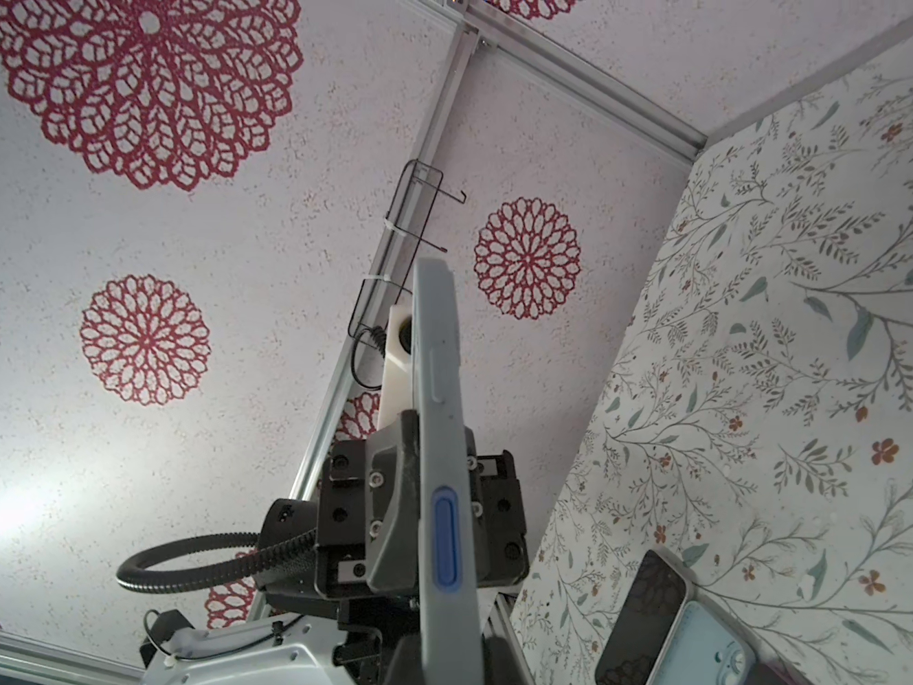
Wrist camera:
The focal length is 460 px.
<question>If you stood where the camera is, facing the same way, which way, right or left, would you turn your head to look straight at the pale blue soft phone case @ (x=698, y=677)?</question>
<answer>right</answer>
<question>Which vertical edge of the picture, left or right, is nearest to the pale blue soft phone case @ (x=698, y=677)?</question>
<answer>right</answer>
